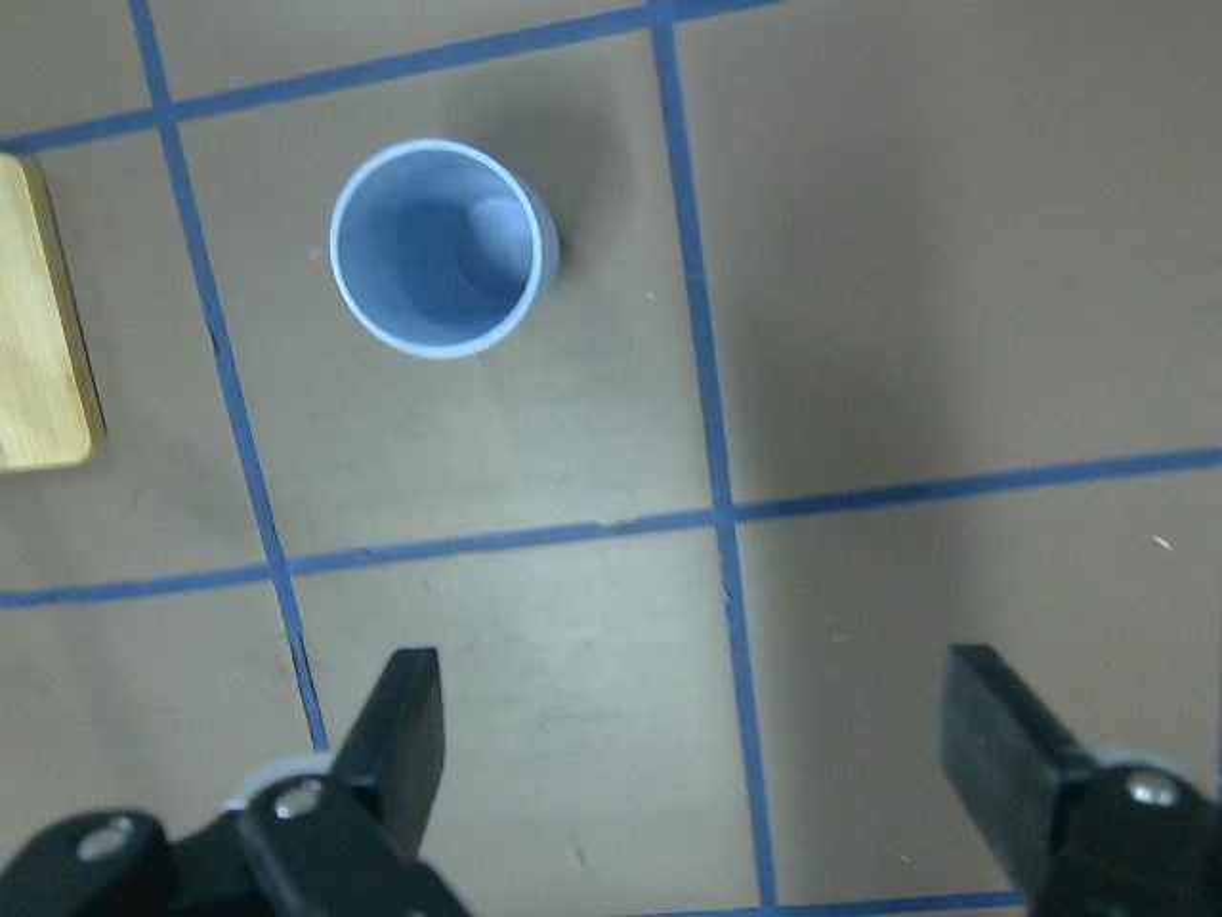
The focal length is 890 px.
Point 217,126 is 0 mm above the table.
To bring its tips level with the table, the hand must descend 283 mm.
